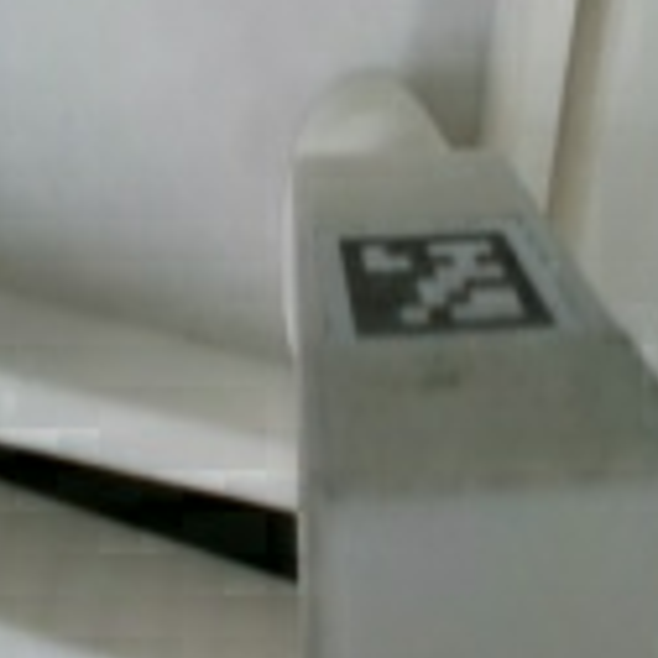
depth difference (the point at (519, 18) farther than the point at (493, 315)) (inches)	2.5
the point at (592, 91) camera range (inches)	5.2
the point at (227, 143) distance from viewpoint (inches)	6.2
